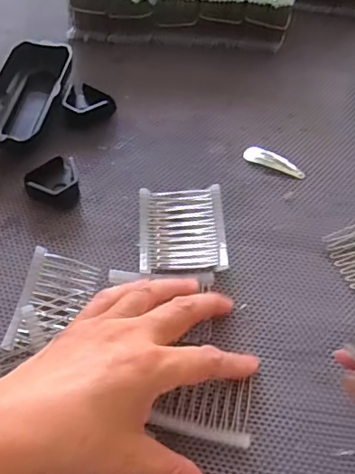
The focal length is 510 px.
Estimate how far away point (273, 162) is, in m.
0.378
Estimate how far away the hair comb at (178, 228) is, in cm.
34.3
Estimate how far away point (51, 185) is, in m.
0.356
